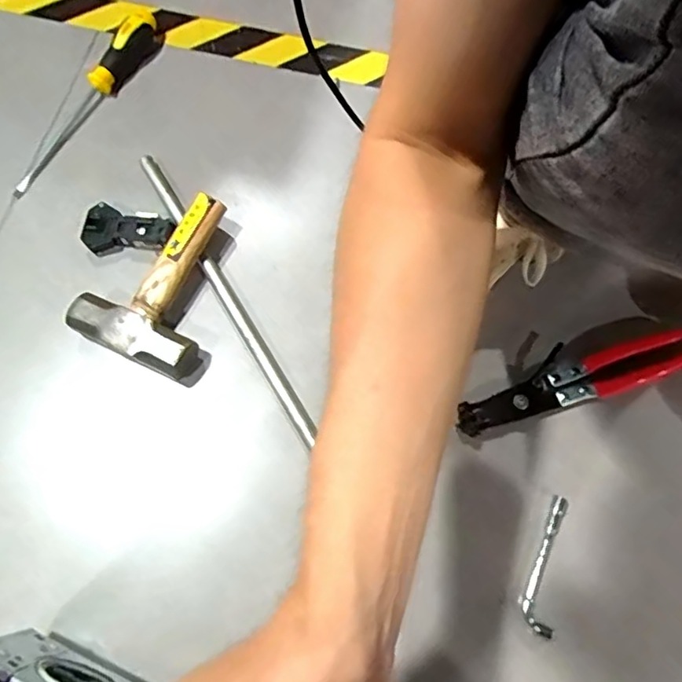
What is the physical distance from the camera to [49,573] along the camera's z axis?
0.47 meters

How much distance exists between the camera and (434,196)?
0.924 ft

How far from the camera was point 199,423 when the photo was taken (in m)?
0.52

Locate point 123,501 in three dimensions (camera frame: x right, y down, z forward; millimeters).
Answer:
(-188, 139, 497)

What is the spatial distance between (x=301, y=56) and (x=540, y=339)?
0.40 meters

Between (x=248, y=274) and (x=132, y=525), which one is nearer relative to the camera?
(x=132, y=525)

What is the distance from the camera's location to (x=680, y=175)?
0.537 ft

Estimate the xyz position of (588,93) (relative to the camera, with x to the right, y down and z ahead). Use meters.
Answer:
(0.082, -0.082, 0.190)

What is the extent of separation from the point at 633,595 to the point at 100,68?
0.71 meters

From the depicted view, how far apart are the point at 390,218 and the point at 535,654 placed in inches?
14.46

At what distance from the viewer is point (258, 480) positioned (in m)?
0.50

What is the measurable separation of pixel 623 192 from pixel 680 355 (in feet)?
1.27

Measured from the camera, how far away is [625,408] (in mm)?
514

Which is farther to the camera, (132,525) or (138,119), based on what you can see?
(138,119)

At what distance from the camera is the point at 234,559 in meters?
0.48

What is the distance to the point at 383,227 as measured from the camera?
28.6 centimetres

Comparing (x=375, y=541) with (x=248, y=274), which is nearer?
(x=375, y=541)

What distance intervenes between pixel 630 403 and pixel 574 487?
9.4 cm

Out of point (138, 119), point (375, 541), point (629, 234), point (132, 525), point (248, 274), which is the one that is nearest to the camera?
point (629, 234)

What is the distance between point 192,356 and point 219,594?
0.665 feet

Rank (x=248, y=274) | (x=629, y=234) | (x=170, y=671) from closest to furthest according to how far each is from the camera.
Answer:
(x=629, y=234) → (x=170, y=671) → (x=248, y=274)

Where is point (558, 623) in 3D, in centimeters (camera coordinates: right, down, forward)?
(16.9, 22.0, 44.6)

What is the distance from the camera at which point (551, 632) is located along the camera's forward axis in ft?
1.45
